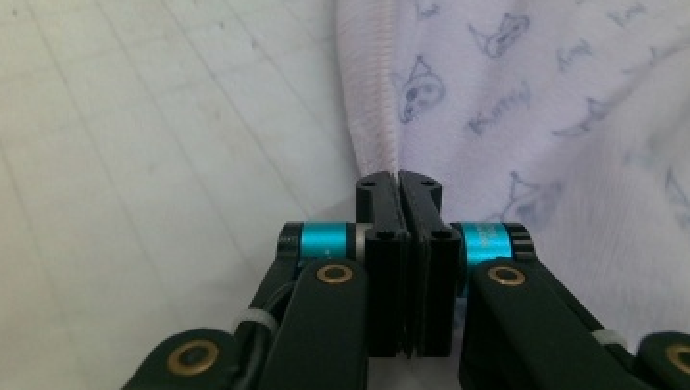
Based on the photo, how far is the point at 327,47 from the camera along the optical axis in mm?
151

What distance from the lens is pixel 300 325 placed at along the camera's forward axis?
59 mm

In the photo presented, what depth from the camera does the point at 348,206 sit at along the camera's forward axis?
0.118 meters

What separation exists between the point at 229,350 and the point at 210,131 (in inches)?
3.22

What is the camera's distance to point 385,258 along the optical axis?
7.5 centimetres

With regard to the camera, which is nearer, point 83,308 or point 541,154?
point 83,308

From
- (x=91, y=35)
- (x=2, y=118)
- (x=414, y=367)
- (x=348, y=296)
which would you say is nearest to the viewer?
(x=348, y=296)

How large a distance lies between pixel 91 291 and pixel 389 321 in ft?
0.227

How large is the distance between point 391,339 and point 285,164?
0.205 ft

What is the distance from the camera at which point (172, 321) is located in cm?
9.6

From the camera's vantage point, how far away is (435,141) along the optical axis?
0.121 m

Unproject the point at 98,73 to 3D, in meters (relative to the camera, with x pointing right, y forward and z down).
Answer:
(-0.075, 0.128, -0.037)

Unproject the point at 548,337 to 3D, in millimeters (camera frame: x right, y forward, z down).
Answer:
(28, 57, 20)

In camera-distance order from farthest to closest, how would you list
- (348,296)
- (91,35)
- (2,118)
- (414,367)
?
1. (91,35)
2. (2,118)
3. (414,367)
4. (348,296)

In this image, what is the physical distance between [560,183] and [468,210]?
1.32 inches

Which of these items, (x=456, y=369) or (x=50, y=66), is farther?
(x=50, y=66)

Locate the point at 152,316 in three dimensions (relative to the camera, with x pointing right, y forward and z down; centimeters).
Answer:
(-4.4, 9.6, 2.8)

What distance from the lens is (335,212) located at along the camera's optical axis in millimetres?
117

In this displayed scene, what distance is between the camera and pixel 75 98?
0.122m

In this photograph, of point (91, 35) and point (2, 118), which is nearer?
point (2, 118)

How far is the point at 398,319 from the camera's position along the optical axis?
79 mm

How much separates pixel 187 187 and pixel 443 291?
0.074m

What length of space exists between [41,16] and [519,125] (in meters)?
0.160
